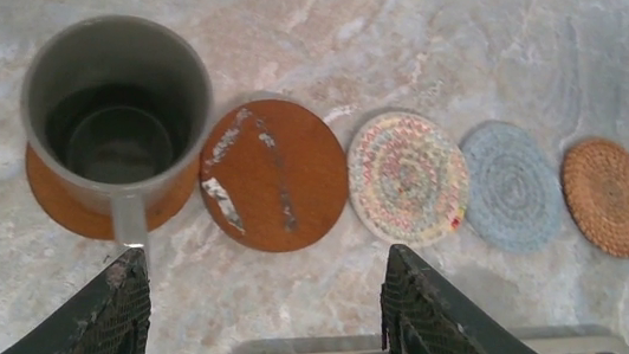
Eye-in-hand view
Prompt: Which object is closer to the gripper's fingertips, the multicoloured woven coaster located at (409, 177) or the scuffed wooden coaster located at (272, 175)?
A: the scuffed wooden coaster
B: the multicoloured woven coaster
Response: A

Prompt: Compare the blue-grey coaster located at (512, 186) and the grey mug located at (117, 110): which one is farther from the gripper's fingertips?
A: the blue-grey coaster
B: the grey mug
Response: A

